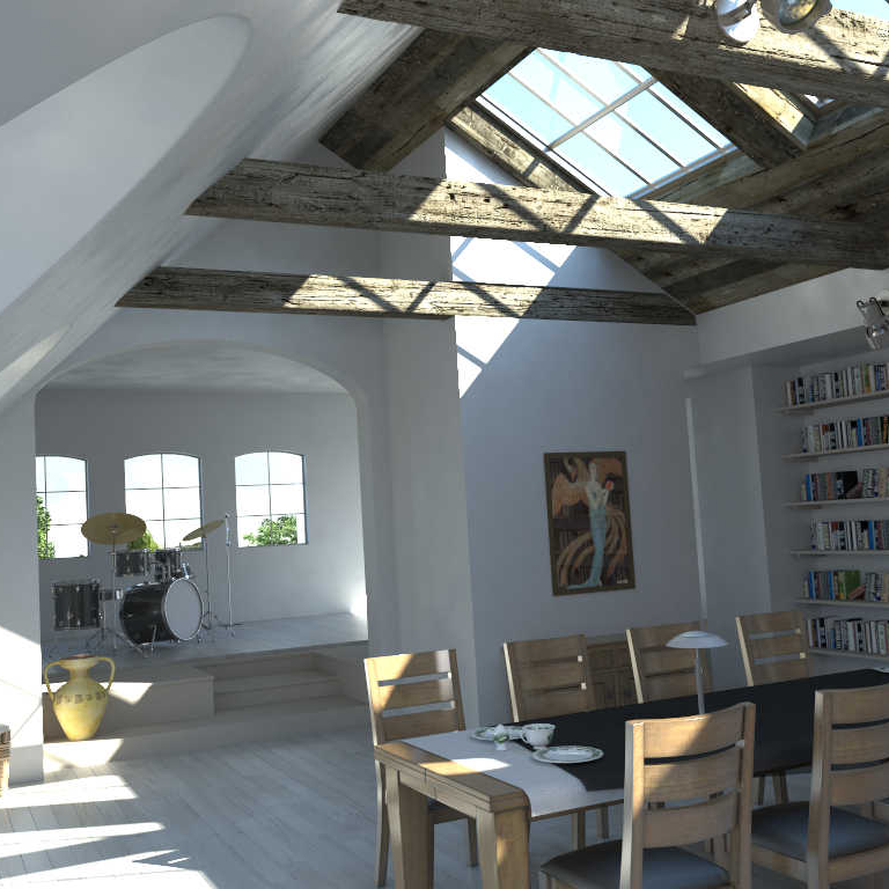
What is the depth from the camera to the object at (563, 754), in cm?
367.5
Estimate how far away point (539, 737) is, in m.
3.82
